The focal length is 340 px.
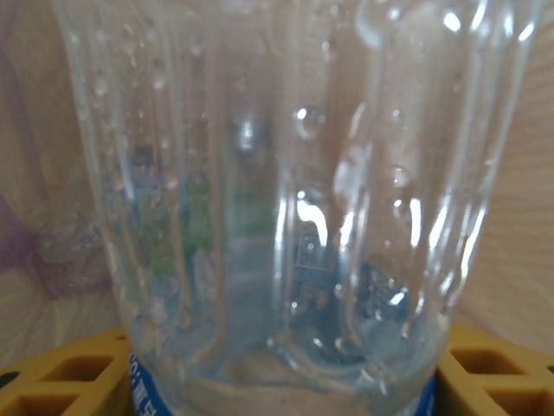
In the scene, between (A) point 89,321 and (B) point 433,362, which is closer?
(B) point 433,362

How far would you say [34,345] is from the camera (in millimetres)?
218

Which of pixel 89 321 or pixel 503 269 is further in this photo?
pixel 89 321

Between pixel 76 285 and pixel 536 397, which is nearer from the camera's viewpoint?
pixel 536 397

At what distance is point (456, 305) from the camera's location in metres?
0.157

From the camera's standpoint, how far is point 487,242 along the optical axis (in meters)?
0.140

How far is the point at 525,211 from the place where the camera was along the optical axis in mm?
123

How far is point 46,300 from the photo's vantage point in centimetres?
21.5

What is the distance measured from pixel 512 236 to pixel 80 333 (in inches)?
10.13

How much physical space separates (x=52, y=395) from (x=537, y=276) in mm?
150

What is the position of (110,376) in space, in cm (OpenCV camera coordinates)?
(-3.0, 3.2, 6.2)

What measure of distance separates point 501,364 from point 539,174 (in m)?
0.080

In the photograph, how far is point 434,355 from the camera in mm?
67

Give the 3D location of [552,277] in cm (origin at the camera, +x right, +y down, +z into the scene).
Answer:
(9.9, 2.5, 11.8)

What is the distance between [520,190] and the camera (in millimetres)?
123

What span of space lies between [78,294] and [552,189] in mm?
257

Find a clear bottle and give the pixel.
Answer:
[277, 217]

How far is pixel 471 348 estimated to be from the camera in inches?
2.75
